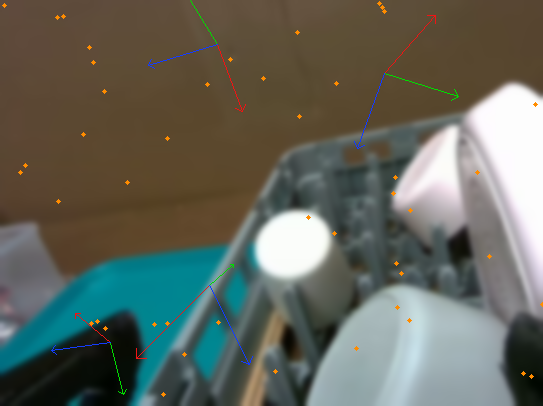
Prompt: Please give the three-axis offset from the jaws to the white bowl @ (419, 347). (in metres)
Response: right 0.040 meters, down 0.052 meters, forward 0.044 meters

